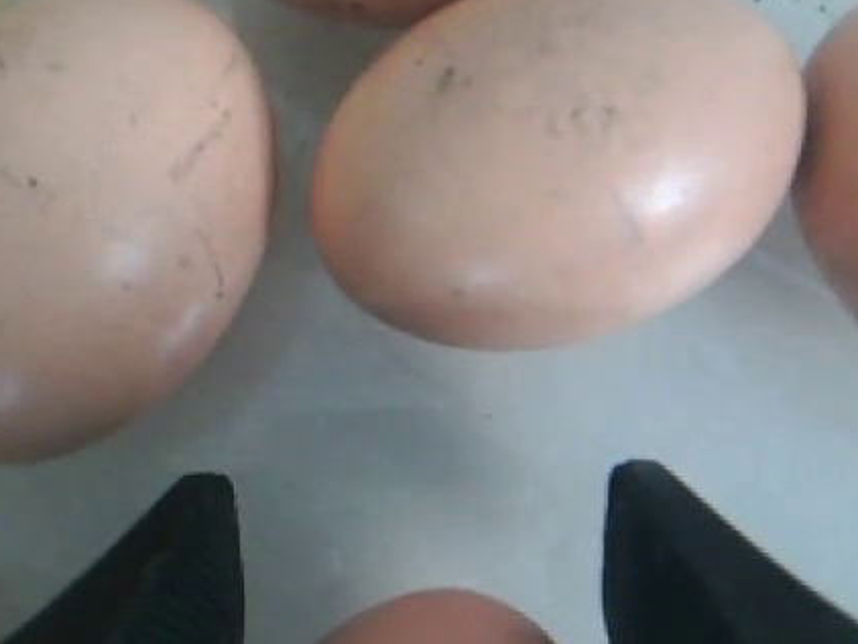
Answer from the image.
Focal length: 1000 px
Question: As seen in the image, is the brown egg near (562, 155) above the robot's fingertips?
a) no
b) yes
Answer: b) yes

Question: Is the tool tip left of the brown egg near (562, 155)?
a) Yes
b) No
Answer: a) Yes

